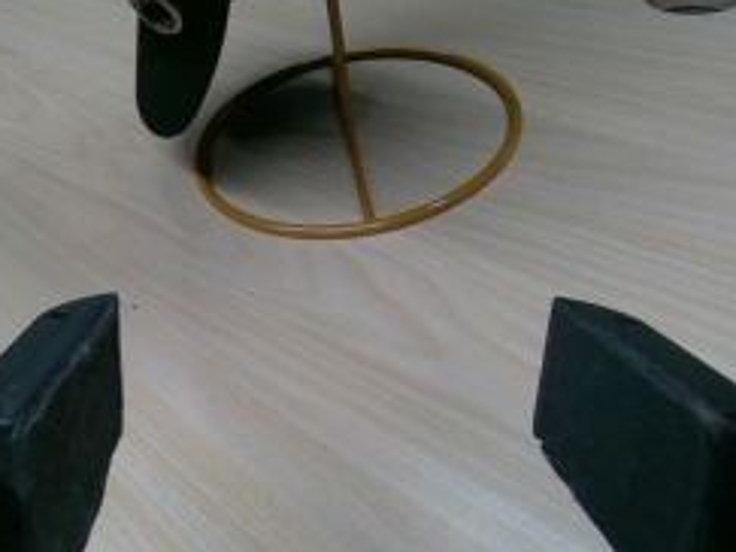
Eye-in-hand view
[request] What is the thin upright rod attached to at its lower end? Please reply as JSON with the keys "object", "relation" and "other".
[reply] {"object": "thin rod", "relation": "attached to", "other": "large ring-shaped base"}
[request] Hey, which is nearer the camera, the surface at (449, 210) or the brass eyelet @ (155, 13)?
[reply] The brass eyelet @ (155, 13).
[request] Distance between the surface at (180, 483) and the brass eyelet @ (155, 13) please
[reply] 17.1 centimeters.
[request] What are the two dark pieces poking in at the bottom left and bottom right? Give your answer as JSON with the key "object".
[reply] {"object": "gripper fingers"}
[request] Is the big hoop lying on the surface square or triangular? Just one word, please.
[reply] Neither
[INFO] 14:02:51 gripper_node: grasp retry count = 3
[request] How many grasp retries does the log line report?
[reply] The log line reports 3 grasp retries.
